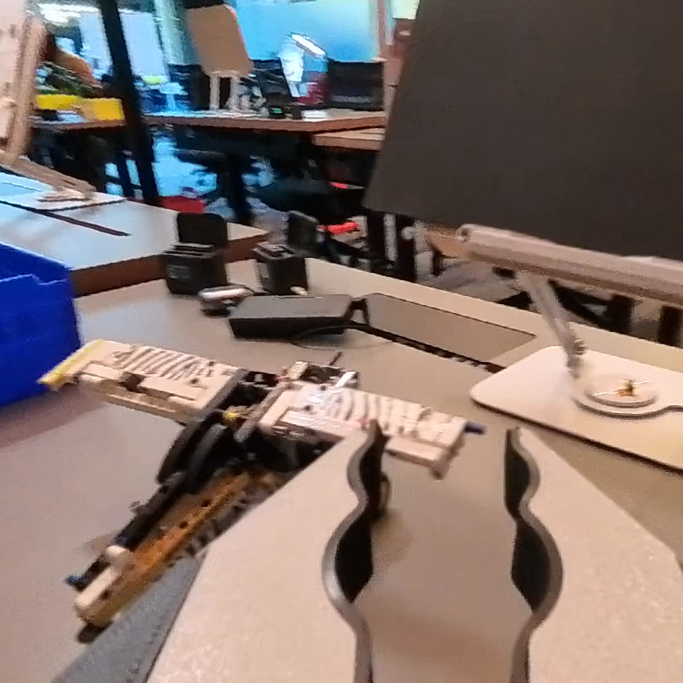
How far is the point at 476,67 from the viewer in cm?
54.1

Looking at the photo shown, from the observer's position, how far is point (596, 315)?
2.623 m

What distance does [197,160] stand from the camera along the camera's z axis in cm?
388.8

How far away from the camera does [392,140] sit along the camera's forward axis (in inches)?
23.50

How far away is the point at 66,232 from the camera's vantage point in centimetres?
120.8

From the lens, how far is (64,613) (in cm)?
35.0

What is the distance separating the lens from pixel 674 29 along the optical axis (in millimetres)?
416

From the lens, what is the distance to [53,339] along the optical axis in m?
0.628
